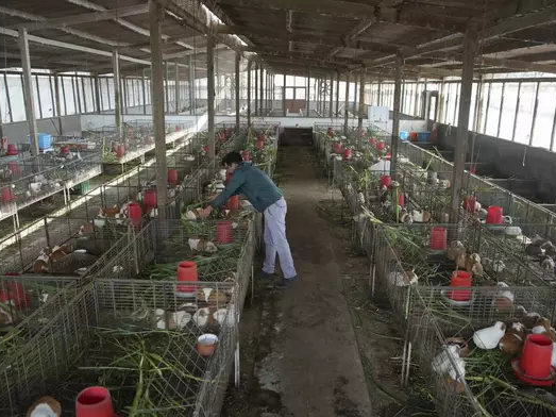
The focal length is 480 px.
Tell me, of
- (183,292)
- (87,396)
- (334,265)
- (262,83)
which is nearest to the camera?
(87,396)

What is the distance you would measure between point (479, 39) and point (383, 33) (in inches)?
123

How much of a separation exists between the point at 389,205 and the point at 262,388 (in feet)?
15.9

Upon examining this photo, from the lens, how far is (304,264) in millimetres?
8862

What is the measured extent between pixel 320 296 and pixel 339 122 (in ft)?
61.6

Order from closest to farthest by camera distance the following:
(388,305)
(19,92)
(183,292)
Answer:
(183,292), (388,305), (19,92)

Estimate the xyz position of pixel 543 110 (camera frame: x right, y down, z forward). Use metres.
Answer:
(7.99, -2.96, 14.10)

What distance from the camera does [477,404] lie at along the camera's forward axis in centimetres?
290

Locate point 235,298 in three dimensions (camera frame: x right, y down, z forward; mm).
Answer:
(-401, 852, 4562)

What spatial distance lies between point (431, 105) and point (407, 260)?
69.0ft

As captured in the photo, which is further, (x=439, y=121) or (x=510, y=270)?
(x=439, y=121)

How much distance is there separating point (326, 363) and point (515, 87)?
46.3ft

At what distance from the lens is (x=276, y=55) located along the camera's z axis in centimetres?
1892

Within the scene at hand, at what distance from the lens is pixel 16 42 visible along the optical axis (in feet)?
49.6

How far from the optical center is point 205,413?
3234 mm

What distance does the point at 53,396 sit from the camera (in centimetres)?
380

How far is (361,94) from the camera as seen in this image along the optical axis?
18.7m

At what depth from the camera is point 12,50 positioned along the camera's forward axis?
17319 millimetres

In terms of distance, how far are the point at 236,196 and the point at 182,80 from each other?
32.8 metres

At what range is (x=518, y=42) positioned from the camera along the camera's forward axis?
878 centimetres

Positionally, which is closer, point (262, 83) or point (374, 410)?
point (374, 410)

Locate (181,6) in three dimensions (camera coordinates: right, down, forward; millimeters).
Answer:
(-1713, -3577, 8582)

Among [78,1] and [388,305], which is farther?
[78,1]
